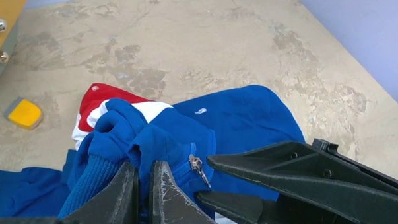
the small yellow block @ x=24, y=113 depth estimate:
48.3 centimeters
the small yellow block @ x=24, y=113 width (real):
5.8 centimeters
